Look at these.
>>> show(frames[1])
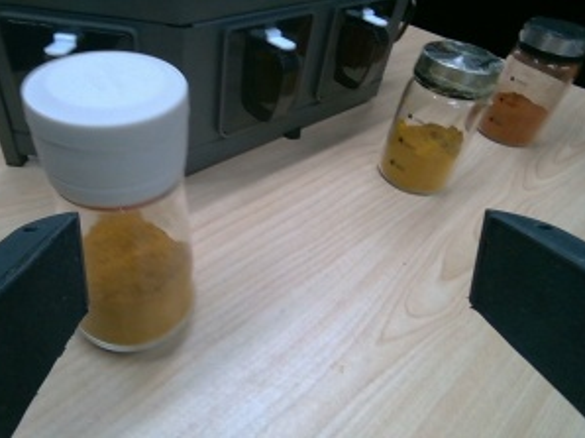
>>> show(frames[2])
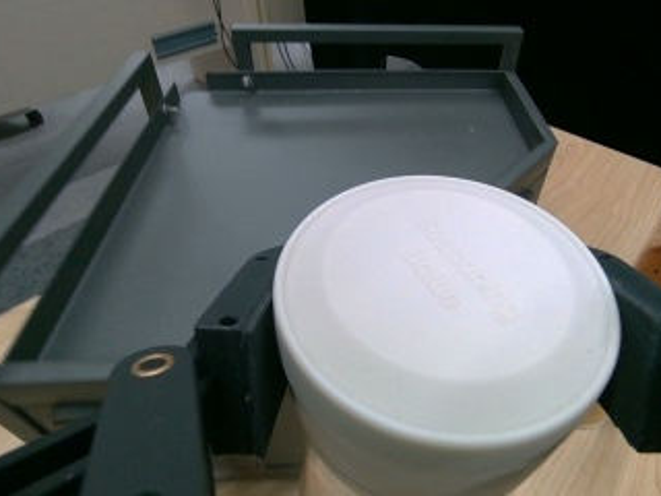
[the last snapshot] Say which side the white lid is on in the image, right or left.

Right

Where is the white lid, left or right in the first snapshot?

Left

